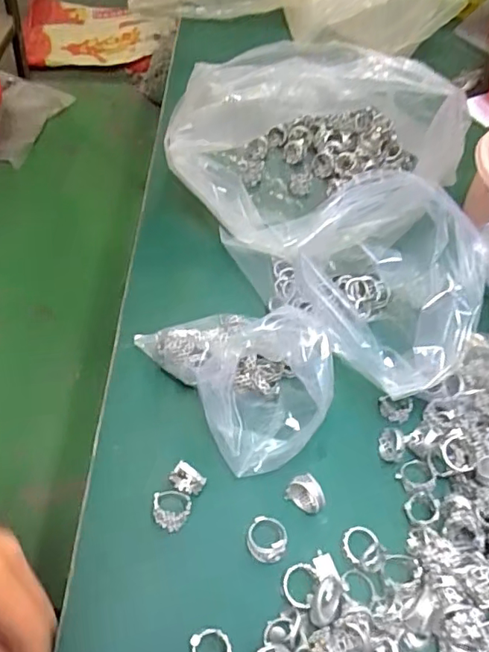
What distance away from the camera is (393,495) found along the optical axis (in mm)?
389

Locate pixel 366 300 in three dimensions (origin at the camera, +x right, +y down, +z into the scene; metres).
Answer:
(0.101, -0.021, 0.462)

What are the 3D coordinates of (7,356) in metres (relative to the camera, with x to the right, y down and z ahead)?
(-0.522, 0.067, 1.201)

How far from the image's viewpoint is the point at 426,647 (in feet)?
1.082

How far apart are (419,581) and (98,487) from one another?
0.677 feet

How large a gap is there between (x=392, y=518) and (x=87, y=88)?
5.143 feet

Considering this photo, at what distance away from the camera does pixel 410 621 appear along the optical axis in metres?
0.334

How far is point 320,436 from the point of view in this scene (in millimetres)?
401

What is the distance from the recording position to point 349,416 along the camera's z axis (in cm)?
41.8

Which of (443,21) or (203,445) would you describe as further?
(443,21)

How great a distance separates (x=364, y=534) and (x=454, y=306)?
0.161 metres

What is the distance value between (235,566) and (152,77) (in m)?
1.533

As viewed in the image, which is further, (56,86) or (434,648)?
(56,86)

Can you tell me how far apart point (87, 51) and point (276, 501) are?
1602 mm

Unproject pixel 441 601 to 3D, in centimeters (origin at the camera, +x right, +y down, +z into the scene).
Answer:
(11.7, 16.4, 33.6)

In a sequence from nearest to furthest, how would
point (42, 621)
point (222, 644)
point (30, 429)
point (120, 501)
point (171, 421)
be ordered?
point (42, 621)
point (222, 644)
point (120, 501)
point (171, 421)
point (30, 429)

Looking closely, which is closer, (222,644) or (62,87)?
(222,644)

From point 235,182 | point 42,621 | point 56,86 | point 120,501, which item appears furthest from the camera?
point 56,86

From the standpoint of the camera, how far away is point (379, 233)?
45.3 cm

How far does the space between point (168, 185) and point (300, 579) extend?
337 millimetres

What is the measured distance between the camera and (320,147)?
56.4 centimetres

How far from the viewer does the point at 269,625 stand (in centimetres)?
32.3

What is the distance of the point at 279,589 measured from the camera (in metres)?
0.338
